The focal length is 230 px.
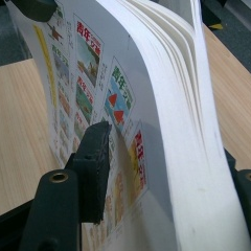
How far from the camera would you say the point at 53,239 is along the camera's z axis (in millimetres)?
49

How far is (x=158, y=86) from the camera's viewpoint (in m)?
0.07

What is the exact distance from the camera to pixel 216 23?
1.46m

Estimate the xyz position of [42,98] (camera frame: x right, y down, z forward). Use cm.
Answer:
(-13.6, -4.4, 37.1)

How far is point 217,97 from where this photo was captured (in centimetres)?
40.1

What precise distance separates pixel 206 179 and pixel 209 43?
47.6 centimetres

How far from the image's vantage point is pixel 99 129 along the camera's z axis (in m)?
0.09

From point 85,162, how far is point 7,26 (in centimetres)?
154.5

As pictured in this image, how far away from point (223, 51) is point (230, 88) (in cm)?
9.6

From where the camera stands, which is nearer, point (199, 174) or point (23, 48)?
point (199, 174)

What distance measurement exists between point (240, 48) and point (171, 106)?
5.062 ft

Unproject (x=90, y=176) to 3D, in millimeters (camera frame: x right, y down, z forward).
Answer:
(-11, 16, 73)

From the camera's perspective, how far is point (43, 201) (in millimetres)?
58

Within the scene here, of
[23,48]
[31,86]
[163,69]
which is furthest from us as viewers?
[23,48]

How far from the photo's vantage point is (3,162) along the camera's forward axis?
0.31 metres

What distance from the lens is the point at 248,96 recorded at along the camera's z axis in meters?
0.41

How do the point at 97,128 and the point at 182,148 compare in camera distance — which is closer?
the point at 182,148
